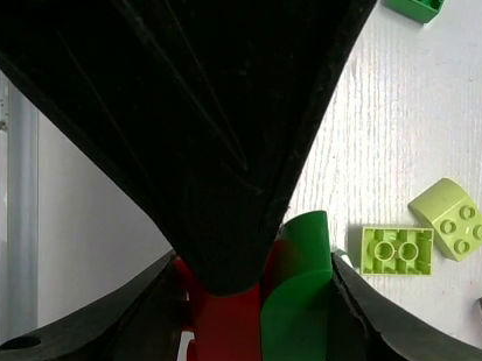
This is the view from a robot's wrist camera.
Prompt: Suppose the image is cut down the middle and the two halves trade places. Would the green brick at (395, 250) then sit in the right-hand half?
Response: no

Prompt: Pushing the green brick at (395, 250) away from the long green lego at (295, 289): left or right, camera view?
Response: right

